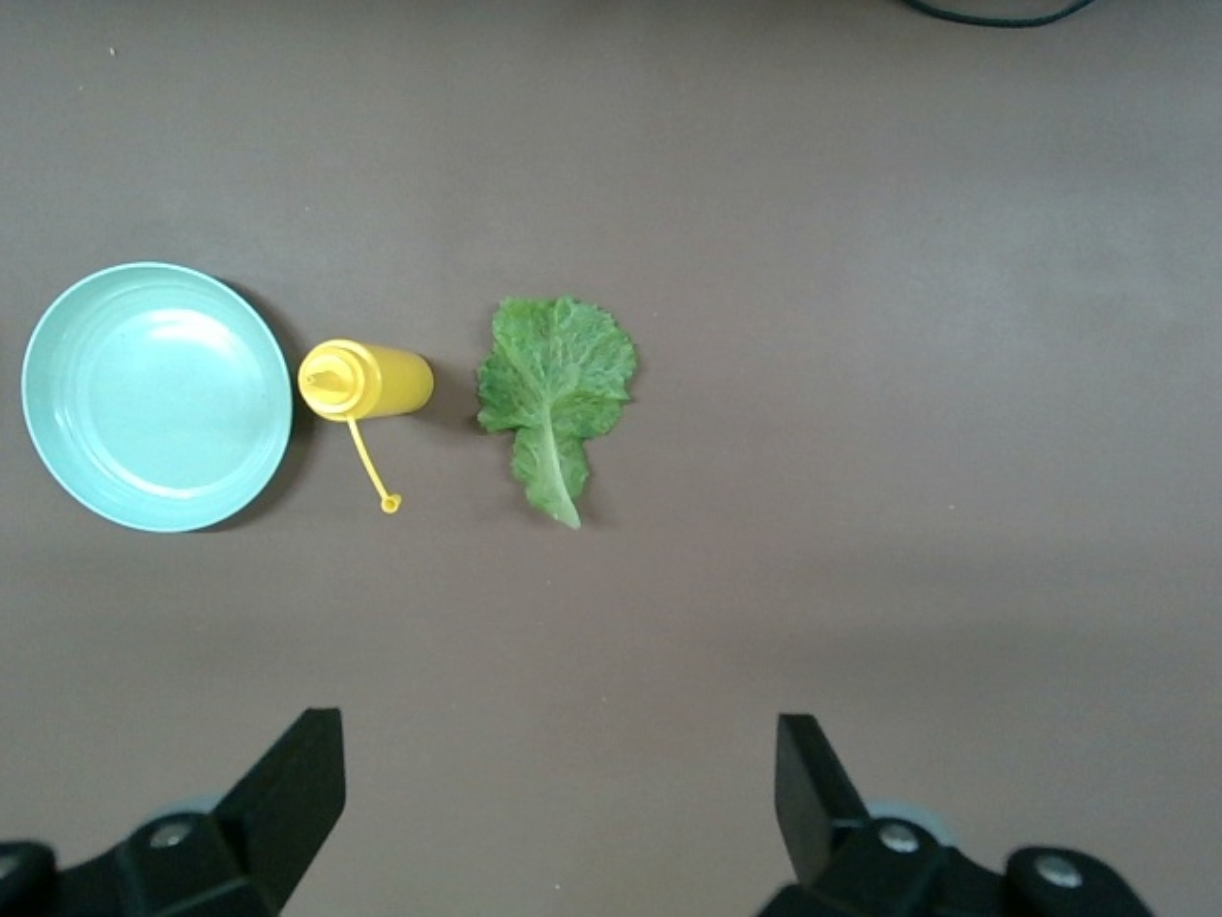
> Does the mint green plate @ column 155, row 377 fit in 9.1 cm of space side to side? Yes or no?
no
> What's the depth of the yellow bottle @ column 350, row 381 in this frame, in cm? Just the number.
41.5
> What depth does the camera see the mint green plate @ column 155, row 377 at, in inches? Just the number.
22.0
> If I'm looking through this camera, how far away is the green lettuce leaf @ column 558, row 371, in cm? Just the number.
54.7
